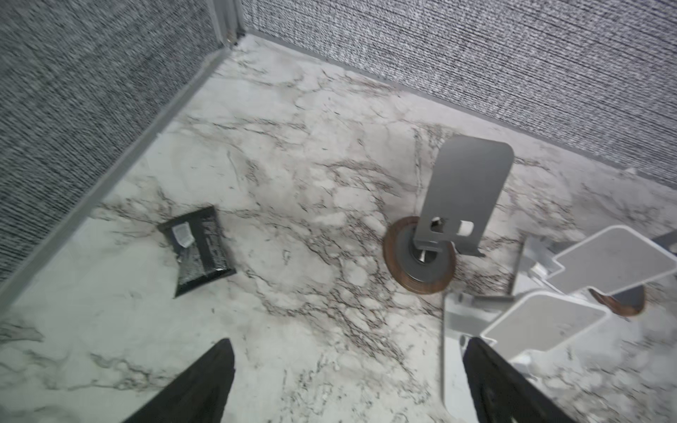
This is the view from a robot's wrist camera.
1. Taking pixel x=621, y=277 as the reference, how far behind it is pixel x=90, y=129 in depth?
roughly 0.054 meters
2. Estimate depth: pixel x=317, y=100.
roughly 0.383 meters
3. What is the direct line distance between pixel x=193, y=142 and pixel x=70, y=353?
roughly 0.228 meters
